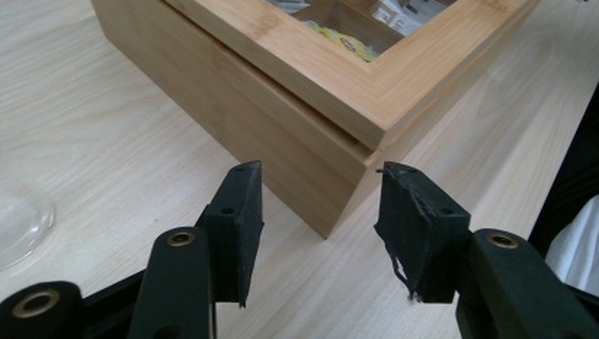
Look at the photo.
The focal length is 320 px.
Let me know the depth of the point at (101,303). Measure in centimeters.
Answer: About 6.1 cm.
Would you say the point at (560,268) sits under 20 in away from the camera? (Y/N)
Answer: Y
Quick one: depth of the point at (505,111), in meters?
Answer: Roughly 0.256 m from the viewpoint.
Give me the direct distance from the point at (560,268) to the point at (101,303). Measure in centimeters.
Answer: Roughly 26.7 cm in a straight line.
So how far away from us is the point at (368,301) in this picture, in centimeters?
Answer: I'd say 16.1 cm.
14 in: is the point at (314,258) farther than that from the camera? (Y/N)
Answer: N
